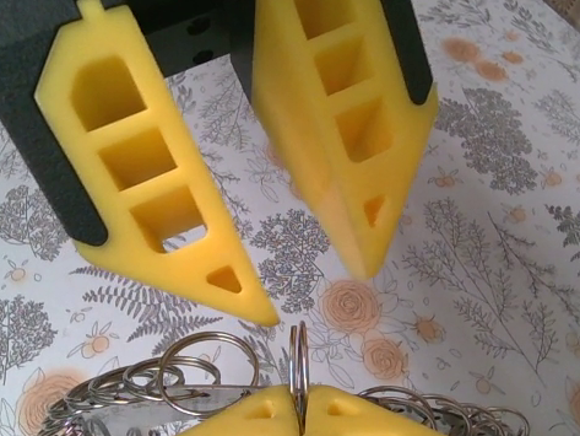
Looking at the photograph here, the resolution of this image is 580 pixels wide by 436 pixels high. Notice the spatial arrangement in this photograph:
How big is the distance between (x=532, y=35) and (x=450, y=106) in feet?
0.57

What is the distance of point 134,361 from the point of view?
0.30m

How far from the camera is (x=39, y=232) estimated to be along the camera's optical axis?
13.68 inches

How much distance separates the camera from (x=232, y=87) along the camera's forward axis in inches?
17.71

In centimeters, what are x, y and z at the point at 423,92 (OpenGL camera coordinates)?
(2.6, 2.4, -9.4)

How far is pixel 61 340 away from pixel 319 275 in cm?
17.5

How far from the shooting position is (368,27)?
0.294ft

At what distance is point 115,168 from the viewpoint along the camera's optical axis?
0.285ft

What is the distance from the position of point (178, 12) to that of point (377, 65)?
5.7cm

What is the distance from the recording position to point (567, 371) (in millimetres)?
311

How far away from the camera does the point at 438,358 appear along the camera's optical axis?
12.27 inches

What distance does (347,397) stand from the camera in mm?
82

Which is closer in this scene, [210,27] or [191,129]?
[210,27]

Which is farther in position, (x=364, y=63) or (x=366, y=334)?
(x=366, y=334)

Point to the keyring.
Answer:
[131, 394]

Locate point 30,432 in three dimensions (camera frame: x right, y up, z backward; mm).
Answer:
(-149, -123, -271)

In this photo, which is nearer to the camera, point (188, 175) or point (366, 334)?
point (188, 175)

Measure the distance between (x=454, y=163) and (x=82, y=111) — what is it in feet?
1.23
